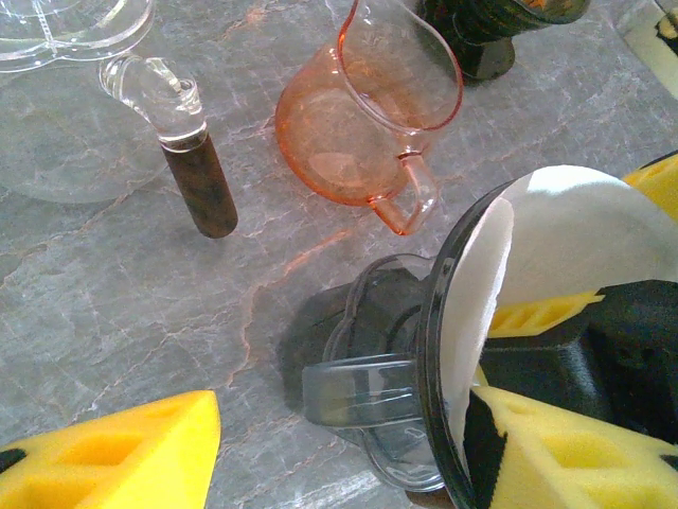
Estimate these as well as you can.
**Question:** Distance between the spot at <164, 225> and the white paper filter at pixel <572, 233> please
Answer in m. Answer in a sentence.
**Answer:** The vector from the spot at <164, 225> to the white paper filter at pixel <572, 233> has a length of 0.207 meters.

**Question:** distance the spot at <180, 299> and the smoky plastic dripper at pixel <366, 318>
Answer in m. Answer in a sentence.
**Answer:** Measured in 3D, the distance from the spot at <180, 299> to the smoky plastic dripper at pixel <366, 318> is 0.120 meters.

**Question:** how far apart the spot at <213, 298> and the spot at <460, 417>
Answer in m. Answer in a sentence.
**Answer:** The segment joining the spot at <213, 298> and the spot at <460, 417> has a length of 0.182 meters.

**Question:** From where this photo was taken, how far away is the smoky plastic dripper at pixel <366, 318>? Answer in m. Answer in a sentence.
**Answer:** Relative to the camera, the smoky plastic dripper at pixel <366, 318> sits at a depth of 0.169 meters.

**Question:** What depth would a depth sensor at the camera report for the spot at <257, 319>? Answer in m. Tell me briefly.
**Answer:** The spot at <257, 319> sits 0.248 meters from the camera.

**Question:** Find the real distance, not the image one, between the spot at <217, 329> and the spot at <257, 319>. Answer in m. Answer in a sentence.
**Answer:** The estimated distance from the spot at <257, 319> to the spot at <217, 329> is 0.024 meters.

